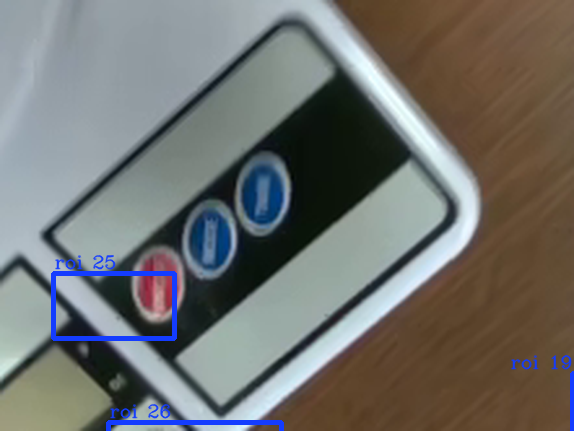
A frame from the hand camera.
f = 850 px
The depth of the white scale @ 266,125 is 171 millimeters.
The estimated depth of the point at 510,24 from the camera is 190 millimeters.
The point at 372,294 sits 182 millimeters from the camera.
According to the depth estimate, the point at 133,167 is 169 millimeters from the camera.
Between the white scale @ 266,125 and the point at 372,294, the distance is 43 millimeters.
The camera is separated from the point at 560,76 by 193 millimeters.
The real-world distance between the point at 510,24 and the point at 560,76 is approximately 16 millimeters.
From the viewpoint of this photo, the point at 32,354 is 175 millimeters away.
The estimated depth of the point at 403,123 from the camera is 174 millimeters.
